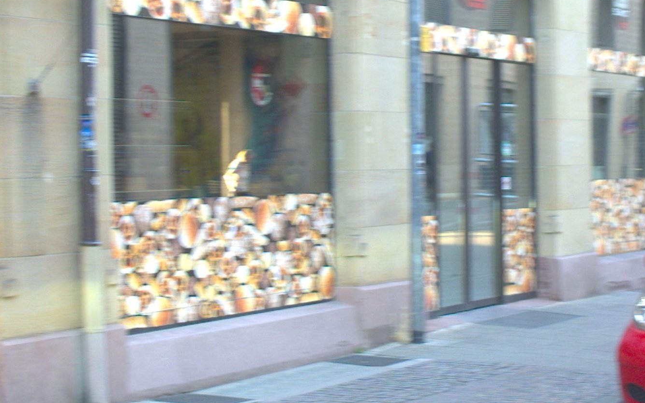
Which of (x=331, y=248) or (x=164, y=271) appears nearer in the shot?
(x=164, y=271)

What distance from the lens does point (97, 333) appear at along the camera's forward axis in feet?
31.1

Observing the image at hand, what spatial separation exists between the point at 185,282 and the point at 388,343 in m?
2.42

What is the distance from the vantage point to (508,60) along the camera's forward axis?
15206 mm

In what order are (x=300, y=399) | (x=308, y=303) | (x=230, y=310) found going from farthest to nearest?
(x=308, y=303), (x=230, y=310), (x=300, y=399)

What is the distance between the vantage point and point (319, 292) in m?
12.2

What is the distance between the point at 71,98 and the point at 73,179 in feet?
1.49

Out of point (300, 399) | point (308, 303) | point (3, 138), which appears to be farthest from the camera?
point (308, 303)

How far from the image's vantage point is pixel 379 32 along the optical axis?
495 inches

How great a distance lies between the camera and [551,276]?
1611 cm

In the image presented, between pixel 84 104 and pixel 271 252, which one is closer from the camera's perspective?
pixel 84 104

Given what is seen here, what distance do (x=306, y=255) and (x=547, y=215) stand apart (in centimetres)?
474

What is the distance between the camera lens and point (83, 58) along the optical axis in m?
9.42

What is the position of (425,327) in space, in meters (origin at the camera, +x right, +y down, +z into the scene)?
(0.81, 0.98, 13.03)

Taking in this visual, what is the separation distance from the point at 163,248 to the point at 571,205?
6.59 m

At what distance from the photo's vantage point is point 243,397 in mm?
10588

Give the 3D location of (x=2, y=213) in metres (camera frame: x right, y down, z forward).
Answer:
(-1.73, 0.06, 8.96)

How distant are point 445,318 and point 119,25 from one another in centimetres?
528

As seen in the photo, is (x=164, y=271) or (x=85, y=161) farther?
(x=164, y=271)

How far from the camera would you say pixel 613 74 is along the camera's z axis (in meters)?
17.6

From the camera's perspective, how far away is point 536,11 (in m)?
16.2

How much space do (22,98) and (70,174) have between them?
0.60 meters

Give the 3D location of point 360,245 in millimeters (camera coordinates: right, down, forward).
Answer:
(284, 329, 12533)
